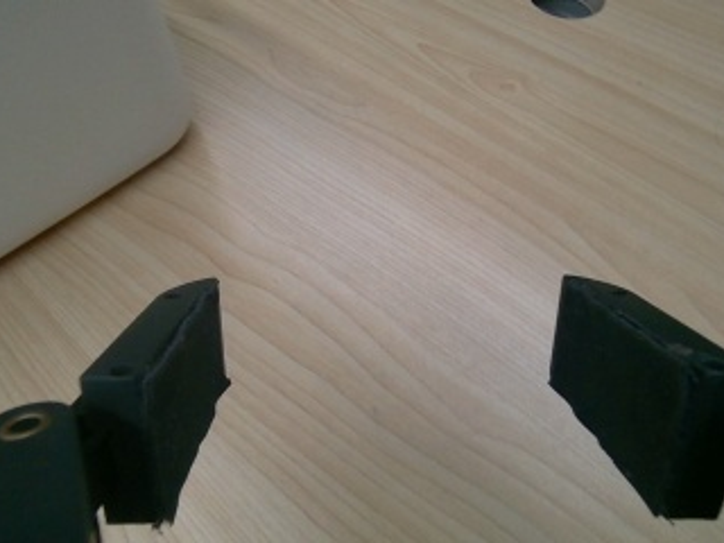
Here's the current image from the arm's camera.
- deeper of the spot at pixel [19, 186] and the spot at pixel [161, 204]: The spot at pixel [161, 204].
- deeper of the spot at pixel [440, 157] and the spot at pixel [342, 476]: The spot at pixel [440, 157].
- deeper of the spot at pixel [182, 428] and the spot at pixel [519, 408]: The spot at pixel [519, 408].
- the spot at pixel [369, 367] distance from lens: 214 millimetres.
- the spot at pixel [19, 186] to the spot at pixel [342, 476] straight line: 188 millimetres.
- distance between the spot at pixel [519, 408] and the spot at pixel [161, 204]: 198 millimetres.
